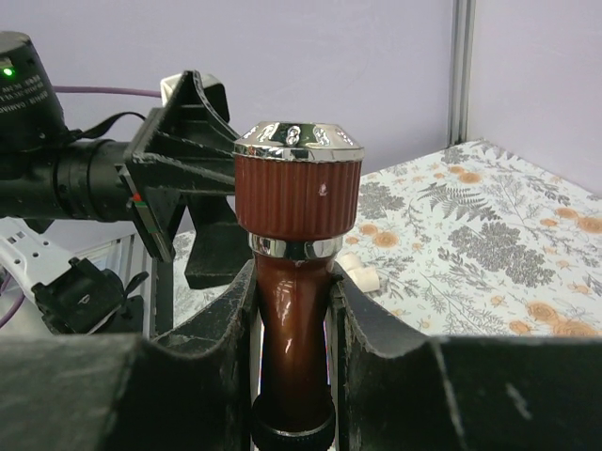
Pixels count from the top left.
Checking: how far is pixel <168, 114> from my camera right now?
21.6 centimeters

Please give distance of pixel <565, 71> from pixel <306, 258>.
69.0 centimeters

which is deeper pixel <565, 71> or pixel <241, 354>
pixel <565, 71>

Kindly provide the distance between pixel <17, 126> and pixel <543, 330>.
52.9 centimeters

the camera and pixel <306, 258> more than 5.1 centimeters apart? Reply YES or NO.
YES

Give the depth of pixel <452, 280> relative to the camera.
51.1 centimeters

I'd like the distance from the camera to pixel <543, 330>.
42.5 centimeters

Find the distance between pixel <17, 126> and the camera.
21.6 centimeters

